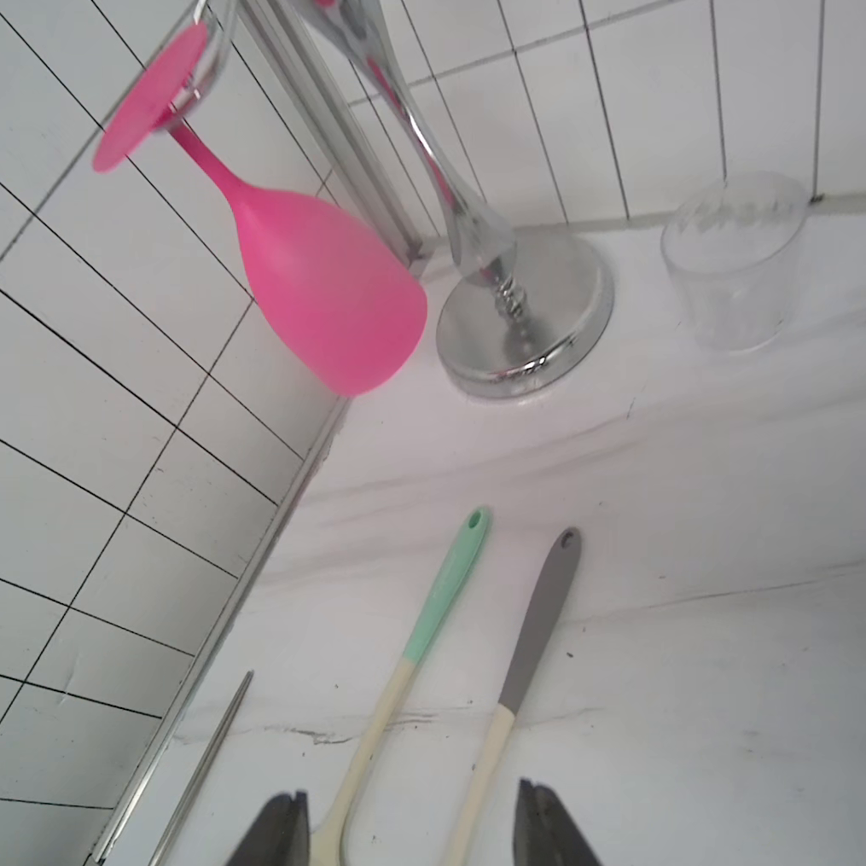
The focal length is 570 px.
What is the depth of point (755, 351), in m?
0.376
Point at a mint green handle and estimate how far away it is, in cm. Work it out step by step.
Position in the image: (471, 536)
Endpoints: (411, 661), (485, 507)
Size in pixels = sqrt((485 - 411)^2 + (661 - 507)^2) = 171 px
Real size: about 11.6 cm
Distance = focal length * real size / size in pixels = 570 * 11.6 / 171 = 38.7 cm
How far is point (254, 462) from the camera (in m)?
0.587
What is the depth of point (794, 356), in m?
0.360
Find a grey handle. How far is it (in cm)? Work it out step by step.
Position in the image: (557, 572)
Endpoints: (507, 707), (574, 527)
Size in pixels = sqrt((574 - 507)^2 + (707 - 527)^2) = 192 px
Real size: about 11.7 cm
Distance = focal length * real size / size in pixels = 570 * 11.7 / 192 = 34.7 cm
